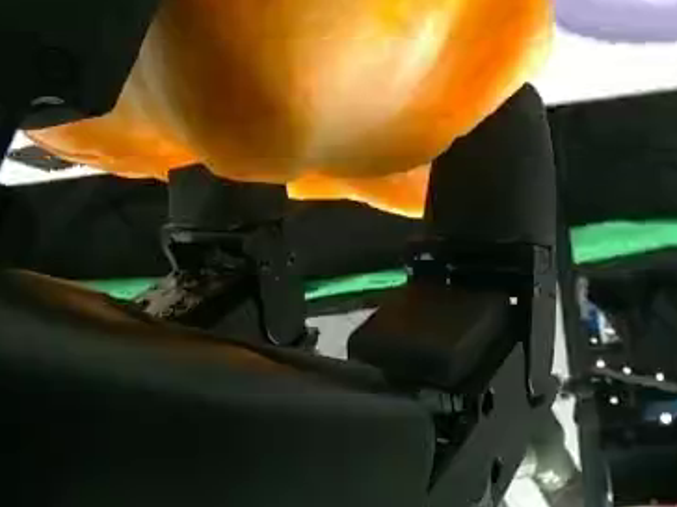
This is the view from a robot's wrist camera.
> depth from camera for the spot at 571,199
Somewhere near 36.3 inches.
> Which one is more in the foreground, the spot at 655,186 or the spot at 663,504?
The closer one is the spot at 655,186.
> What is the depth value of the spot at 668,498?
Somewhere near 198.1 inches.
> Quick one: depth of the spot at 614,179?
Somewhere near 36.4 inches.
> I'd like the distance from the camera to the spot at 646,117.
I'd estimate 36.8 inches.
> How far is it from the spot at 571,199 over to the spot at 655,186?
I'd say 4.6 inches.
> Find the distance between the spot at 614,179 and the spot at 668,498.
Somewhere around 194.4 inches.
